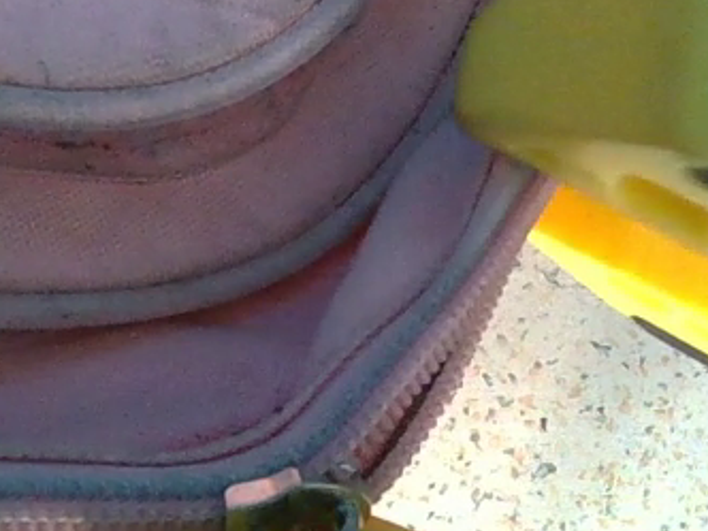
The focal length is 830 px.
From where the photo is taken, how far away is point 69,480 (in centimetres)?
7.7

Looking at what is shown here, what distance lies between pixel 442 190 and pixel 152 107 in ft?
0.122

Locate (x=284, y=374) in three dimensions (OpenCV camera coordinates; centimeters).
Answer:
(-0.8, 1.2, 9.3)

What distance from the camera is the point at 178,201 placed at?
0.104 metres

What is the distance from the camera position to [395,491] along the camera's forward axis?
0.665ft

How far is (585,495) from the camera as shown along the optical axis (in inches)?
8.74

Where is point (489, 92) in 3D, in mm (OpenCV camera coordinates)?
(15, -19, 94)

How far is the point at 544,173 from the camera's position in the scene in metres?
0.102

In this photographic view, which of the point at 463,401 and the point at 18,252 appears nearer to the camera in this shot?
the point at 18,252

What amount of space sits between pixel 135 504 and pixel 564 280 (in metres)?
0.165

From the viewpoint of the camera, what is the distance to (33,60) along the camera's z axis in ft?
0.302

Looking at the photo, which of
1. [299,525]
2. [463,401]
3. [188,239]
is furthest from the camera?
[463,401]

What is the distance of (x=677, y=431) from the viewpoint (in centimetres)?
23.3

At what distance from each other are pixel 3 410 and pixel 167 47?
47 millimetres

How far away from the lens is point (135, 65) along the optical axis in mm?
99

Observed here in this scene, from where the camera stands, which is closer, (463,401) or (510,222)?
(510,222)

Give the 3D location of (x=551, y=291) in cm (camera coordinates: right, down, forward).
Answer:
(5.1, 0.7, 22.0)

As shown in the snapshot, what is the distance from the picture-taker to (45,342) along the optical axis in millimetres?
98

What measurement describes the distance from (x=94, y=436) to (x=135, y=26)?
0.160 feet

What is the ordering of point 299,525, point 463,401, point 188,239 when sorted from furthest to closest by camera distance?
point 463,401
point 188,239
point 299,525
